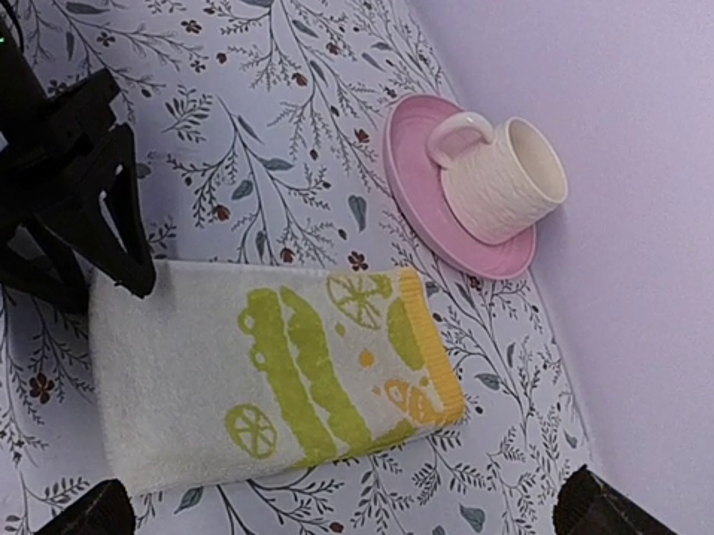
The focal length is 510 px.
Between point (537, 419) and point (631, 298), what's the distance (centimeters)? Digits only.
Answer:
15.4
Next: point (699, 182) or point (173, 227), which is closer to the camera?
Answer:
point (173, 227)
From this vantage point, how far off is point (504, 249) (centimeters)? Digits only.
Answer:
48.0
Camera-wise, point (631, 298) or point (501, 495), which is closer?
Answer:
point (501, 495)
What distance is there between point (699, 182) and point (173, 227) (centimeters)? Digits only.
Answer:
44.6
